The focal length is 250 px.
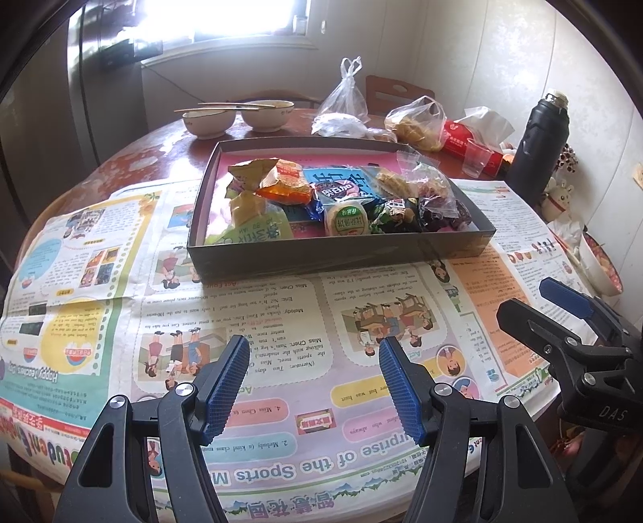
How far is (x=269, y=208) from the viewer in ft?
0.663

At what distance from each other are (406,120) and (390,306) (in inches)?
18.48

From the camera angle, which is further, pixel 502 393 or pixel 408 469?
pixel 502 393

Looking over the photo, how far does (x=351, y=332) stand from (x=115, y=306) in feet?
0.644

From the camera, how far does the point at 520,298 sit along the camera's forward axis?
0.696ft

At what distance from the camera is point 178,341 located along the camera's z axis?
0.151 metres

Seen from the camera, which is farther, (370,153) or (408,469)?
(370,153)

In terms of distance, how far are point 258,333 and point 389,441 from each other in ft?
0.370

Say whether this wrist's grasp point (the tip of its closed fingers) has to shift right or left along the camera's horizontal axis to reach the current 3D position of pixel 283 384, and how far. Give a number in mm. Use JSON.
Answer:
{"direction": "left", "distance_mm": 21}

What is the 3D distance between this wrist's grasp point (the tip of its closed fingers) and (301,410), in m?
0.047

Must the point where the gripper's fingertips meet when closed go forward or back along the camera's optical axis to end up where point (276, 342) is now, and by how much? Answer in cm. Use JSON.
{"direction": "forward", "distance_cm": 3.2}

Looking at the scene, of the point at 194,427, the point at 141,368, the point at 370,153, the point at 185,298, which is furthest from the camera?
the point at 370,153

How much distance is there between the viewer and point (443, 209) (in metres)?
0.217

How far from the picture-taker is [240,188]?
0.208 metres

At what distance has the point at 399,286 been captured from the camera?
0.206 metres

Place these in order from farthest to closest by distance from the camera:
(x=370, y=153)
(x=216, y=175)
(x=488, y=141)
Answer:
1. (x=488, y=141)
2. (x=370, y=153)
3. (x=216, y=175)

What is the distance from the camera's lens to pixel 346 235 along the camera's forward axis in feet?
0.586

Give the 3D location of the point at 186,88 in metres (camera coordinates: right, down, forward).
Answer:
(-0.659, -0.943, 0.854)

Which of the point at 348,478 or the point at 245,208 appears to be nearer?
the point at 348,478

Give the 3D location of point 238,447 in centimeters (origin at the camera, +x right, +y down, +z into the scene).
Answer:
(-4.5, 9.9, 11.3)

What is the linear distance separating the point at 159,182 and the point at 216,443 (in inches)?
13.43

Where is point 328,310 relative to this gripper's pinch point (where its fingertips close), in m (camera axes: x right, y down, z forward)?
(0.009, -0.009, 0.052)

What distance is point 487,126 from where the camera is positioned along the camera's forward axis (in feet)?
1.352

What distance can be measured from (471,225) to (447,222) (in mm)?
63

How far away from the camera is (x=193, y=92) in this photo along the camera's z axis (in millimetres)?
886

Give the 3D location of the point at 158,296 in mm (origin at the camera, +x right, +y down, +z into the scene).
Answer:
(-128, 17, 171)

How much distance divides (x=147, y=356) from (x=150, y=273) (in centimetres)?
8.0
